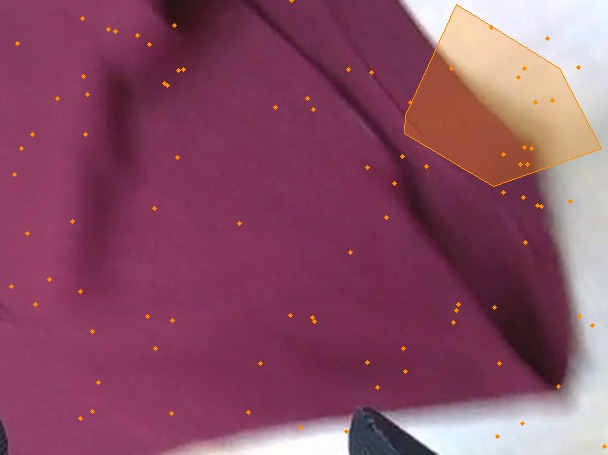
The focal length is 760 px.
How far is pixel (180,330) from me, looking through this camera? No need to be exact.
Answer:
It's about 295 mm away.
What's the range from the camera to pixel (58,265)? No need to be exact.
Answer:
I'd estimate 306 mm.
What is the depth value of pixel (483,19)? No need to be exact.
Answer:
232 mm or so.
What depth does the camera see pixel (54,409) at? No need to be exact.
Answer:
Looks like 335 mm.
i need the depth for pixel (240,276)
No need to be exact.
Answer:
279 mm or so.
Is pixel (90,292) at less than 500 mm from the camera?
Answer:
Yes
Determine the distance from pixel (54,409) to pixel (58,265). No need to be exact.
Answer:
Close to 76 mm.
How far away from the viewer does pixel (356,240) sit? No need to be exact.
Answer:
It's 256 mm away.
